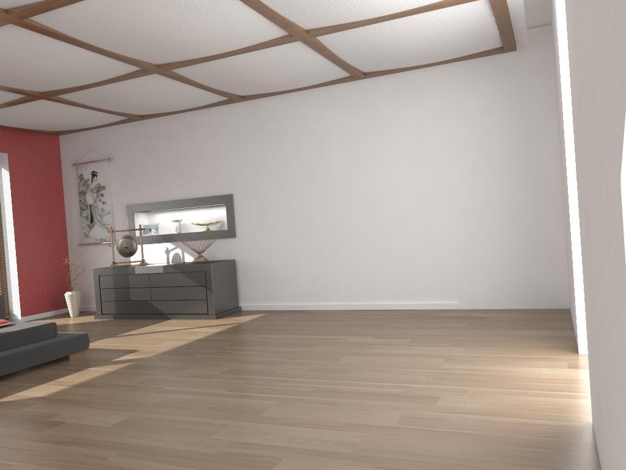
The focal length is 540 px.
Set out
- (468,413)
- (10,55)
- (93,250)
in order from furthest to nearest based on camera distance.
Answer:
(93,250) → (10,55) → (468,413)

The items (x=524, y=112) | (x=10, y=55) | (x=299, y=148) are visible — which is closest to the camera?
(x=10, y=55)

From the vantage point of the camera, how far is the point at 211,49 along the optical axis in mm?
4212

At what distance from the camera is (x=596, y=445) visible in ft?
6.84

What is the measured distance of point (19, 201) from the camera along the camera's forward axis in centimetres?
681

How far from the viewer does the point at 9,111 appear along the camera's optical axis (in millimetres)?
5681

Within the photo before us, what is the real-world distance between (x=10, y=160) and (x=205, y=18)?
4428mm

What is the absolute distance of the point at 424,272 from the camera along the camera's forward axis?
5.49 meters

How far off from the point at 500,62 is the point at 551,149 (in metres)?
0.95

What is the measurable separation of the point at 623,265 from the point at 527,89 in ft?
15.0

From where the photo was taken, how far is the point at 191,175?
659cm

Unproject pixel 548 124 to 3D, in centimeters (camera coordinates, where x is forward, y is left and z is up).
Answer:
(498, -216, 101)

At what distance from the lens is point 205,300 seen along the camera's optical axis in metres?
5.91

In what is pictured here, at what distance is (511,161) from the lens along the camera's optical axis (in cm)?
511

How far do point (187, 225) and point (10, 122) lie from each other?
230 cm

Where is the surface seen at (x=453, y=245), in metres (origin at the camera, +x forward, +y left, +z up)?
(5.37, -1.39, -0.11)

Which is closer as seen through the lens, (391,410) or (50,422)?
(391,410)

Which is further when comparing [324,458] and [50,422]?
[50,422]

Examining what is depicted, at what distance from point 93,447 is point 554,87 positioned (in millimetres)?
4658

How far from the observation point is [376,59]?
4.75 meters

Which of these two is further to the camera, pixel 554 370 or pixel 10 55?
pixel 10 55

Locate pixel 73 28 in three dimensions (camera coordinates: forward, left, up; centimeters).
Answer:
(363, 160, 138)

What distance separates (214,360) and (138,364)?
58 centimetres
